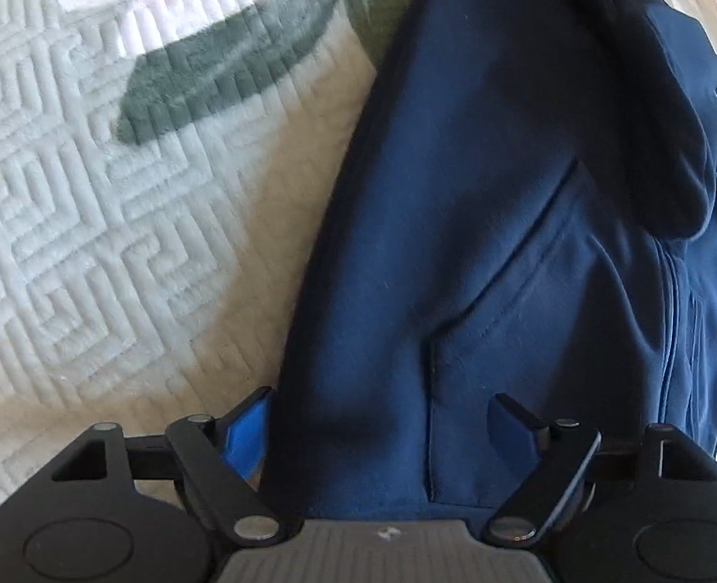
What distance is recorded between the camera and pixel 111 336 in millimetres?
136

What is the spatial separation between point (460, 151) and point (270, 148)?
0.297ft

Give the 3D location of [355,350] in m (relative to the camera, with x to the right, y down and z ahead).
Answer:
(-0.001, 0.022, 0.159)

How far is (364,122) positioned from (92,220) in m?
0.117

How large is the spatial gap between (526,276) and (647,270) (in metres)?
0.115

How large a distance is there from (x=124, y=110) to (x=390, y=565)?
16.8cm

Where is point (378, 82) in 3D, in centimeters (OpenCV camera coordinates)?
(0.8, -9.6, 18.3)

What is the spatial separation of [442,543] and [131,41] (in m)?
0.196

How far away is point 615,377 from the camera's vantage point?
0.221 metres

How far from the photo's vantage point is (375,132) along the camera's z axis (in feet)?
0.563

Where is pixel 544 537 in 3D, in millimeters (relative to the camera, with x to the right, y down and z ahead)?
(28, 39, 55)

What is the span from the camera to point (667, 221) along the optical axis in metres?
0.246

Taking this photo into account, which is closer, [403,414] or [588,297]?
[403,414]

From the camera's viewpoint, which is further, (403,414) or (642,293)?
(642,293)

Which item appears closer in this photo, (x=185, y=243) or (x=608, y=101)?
(x=185, y=243)

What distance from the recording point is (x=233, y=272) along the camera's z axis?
0.516 feet

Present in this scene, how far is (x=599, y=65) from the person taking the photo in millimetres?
267

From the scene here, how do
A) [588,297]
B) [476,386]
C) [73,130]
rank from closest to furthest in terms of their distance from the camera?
[73,130] → [476,386] → [588,297]

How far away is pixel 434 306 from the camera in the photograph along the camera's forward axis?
0.603 feet

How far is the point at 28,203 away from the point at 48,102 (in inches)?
1.61

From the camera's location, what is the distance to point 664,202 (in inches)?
9.66

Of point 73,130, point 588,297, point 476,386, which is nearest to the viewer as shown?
point 73,130

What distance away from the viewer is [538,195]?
8.72 inches
